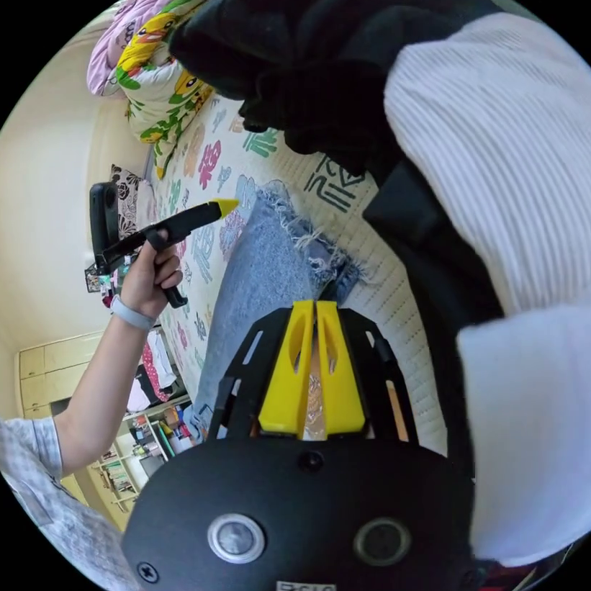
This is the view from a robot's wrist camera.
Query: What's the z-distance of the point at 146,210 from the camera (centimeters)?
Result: 94.9
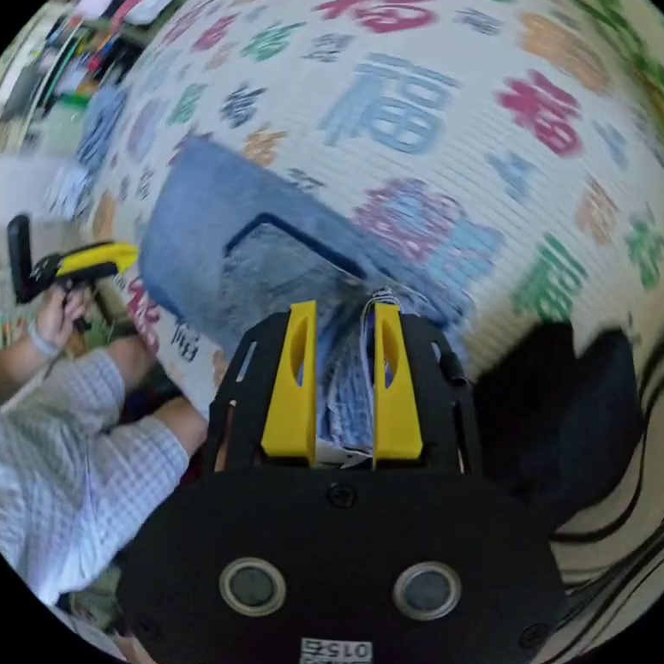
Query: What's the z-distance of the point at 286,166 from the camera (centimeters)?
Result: 22.8
